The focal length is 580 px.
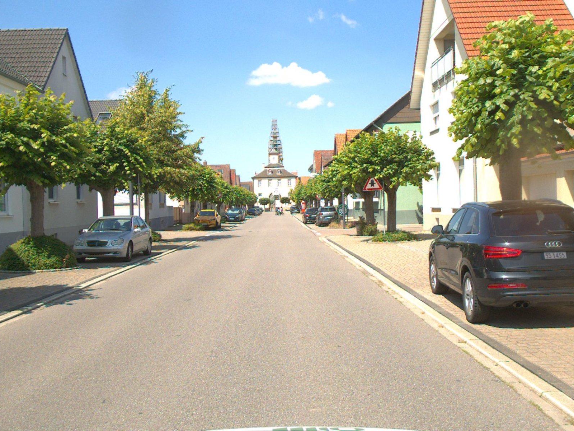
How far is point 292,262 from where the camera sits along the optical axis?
55.1ft

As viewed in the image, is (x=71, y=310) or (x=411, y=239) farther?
(x=411, y=239)

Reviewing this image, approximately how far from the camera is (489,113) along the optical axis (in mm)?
10852

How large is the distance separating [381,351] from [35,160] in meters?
11.8

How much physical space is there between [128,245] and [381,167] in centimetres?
1054

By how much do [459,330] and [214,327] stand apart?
3.17 meters

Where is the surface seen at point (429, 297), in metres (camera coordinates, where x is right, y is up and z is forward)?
(2.49, -1.37, 10.13)

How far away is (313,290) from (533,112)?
496 cm

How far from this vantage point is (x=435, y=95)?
28.6 metres

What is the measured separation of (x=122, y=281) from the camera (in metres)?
13.5

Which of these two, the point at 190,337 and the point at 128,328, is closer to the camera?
the point at 190,337

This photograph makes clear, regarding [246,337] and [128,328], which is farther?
[128,328]

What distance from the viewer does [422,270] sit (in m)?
14.0

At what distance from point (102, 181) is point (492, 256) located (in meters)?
18.1

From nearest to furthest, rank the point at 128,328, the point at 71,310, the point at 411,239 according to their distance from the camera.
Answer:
the point at 128,328 < the point at 71,310 < the point at 411,239

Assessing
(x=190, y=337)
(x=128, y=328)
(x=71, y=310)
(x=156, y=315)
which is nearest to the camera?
(x=190, y=337)

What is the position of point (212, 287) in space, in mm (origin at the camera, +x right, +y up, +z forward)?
(-1501, -1382, 11659)

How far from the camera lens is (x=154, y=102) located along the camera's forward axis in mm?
29387

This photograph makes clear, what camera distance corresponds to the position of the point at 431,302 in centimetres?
956

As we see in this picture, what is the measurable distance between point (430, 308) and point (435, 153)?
21167 millimetres

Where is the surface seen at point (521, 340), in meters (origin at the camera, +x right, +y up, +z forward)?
(2.72, -1.38, 6.73)

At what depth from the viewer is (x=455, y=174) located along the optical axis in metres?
26.3

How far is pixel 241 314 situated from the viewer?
8542 millimetres
